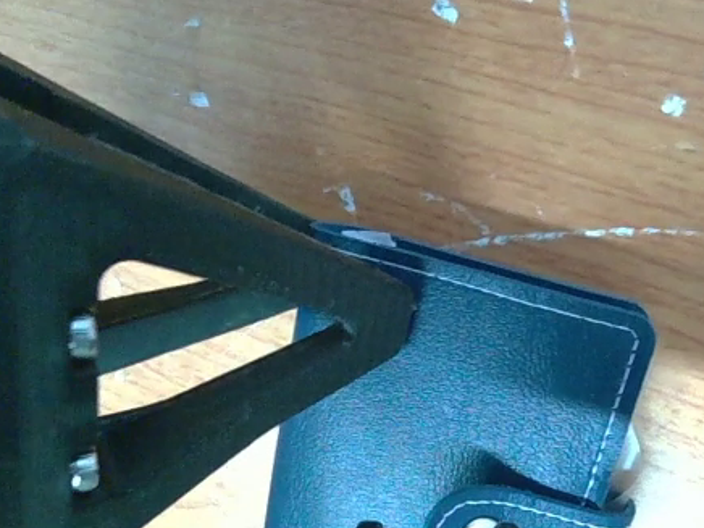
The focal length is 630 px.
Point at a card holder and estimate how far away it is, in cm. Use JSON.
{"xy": [483, 385], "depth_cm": 12.8}
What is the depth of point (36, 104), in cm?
10.8
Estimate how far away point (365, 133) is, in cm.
14.6
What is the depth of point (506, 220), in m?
0.138
